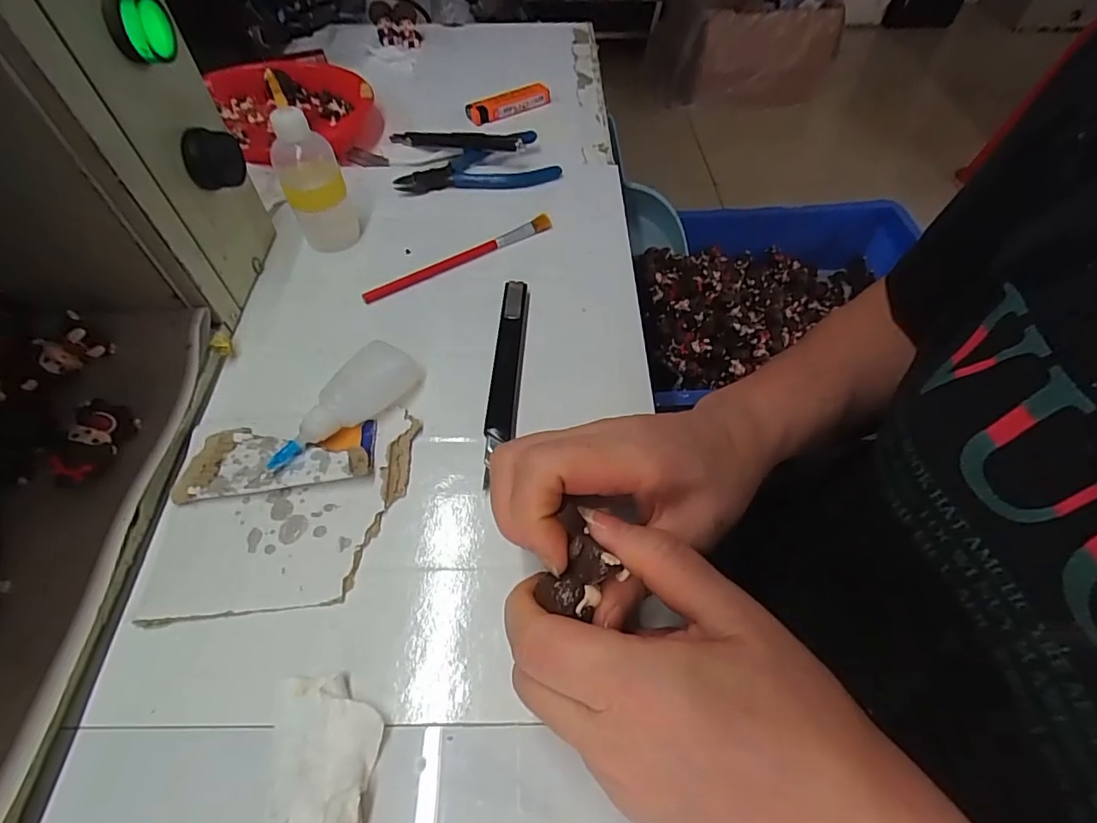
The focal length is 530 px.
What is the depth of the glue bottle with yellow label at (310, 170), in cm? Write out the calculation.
Edges: (280, 105), (343, 249)
Physical size across the view ≈ 10.4 cm
Size in the image = √((343 - 280)² + (249 - 105)²) = 157 px
Depth = focal length · physical size / size in the image = 530 · 10.4 / 157 = 35.1 cm
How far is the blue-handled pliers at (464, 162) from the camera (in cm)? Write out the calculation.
Edges: (393, 181), (562, 172)
Physical size across the view ≈ 13.5 cm
Size in the image = √((562 - 393)² + (181 - 172)²) = 169 px
Depth = focal length · physical size / size in the image = 530 · 13.5 / 169 = 42.3 cm
